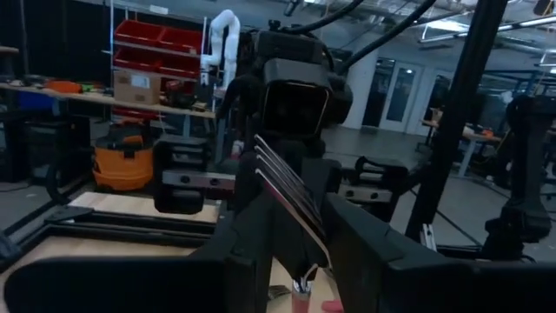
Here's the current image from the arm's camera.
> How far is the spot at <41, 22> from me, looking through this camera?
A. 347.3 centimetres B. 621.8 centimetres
A.
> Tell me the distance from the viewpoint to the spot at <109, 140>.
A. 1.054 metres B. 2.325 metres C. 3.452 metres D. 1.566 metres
B.
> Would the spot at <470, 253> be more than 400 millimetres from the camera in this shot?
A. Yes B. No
A.
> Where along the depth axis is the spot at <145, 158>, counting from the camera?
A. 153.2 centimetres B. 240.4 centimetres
B.
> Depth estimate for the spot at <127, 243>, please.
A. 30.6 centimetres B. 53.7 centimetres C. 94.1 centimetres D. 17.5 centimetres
B.
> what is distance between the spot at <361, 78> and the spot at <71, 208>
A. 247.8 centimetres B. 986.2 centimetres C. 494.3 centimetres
C.
